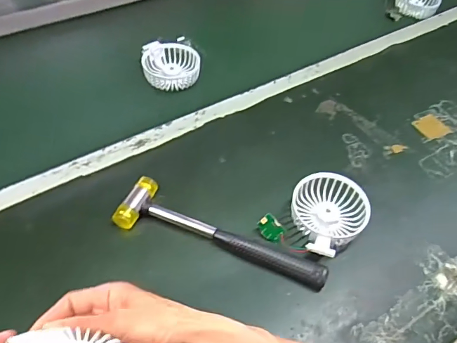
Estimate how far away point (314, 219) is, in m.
0.481
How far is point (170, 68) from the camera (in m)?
0.657
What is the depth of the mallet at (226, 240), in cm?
46.1
